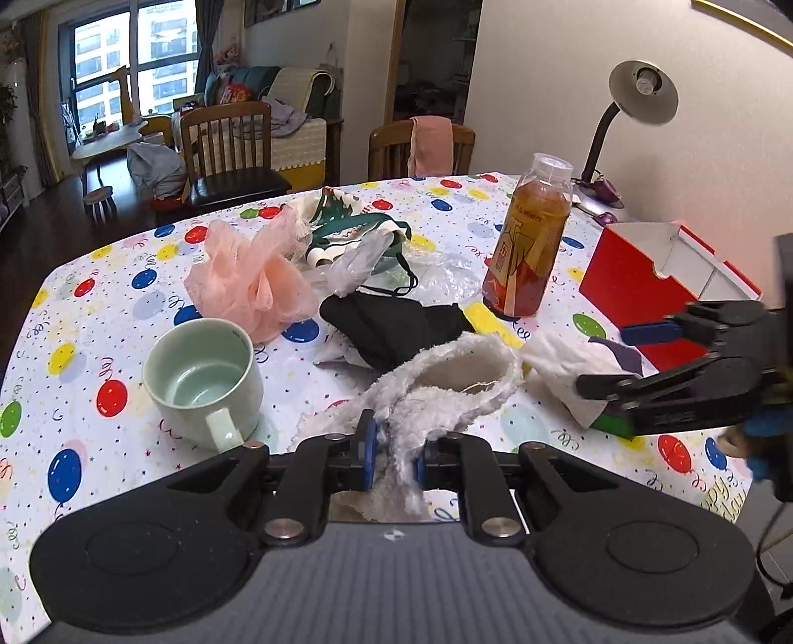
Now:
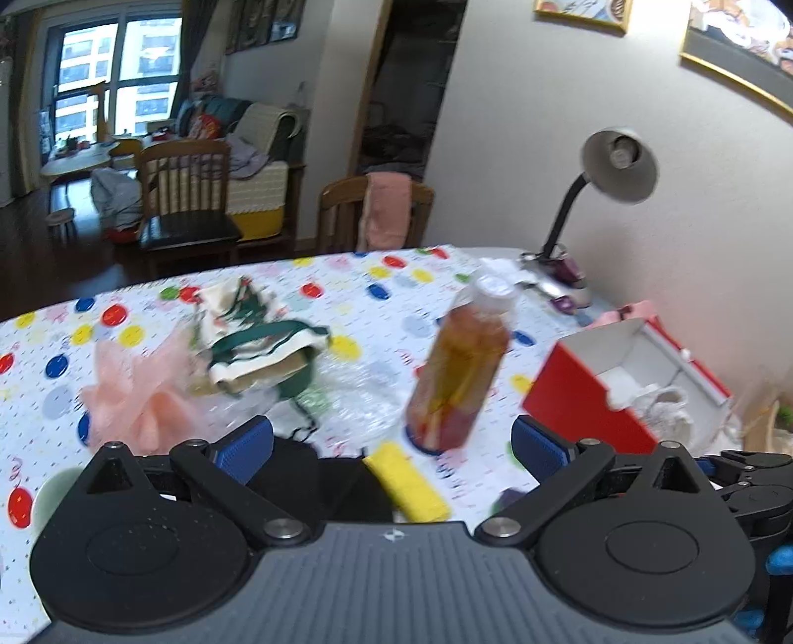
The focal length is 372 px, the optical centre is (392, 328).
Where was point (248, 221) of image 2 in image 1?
[292, 176]
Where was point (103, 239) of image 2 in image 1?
[144, 210]
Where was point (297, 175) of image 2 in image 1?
[335, 130]
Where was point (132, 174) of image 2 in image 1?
[165, 147]
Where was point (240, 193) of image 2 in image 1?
[282, 150]
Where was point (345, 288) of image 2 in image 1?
[412, 202]
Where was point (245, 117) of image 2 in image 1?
[276, 81]
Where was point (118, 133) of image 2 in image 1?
[144, 113]
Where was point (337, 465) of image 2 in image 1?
[439, 310]
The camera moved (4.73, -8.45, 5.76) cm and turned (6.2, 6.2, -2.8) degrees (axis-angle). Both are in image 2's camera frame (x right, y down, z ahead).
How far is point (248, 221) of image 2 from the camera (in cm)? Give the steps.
Same point in image 1: (292, 176)
Lens distortion: too large to triangulate
Estimated depth ≈ 171.9 cm
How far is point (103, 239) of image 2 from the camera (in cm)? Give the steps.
Same point in image 1: (144, 210)
Lens distortion: too large to triangulate
Estimated depth ≈ 188.6 cm
